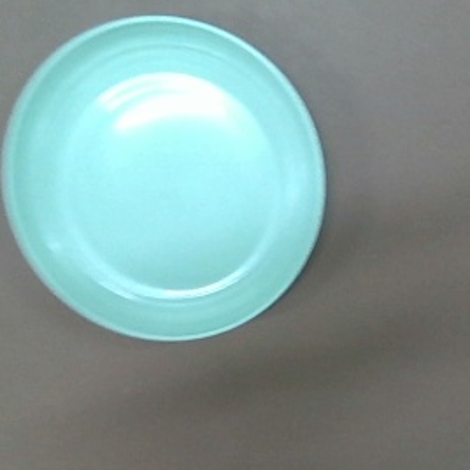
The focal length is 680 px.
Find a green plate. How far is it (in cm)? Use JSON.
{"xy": [163, 167], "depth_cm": 43.2}
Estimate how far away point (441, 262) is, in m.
0.46
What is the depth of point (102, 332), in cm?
47.2
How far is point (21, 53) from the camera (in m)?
0.42
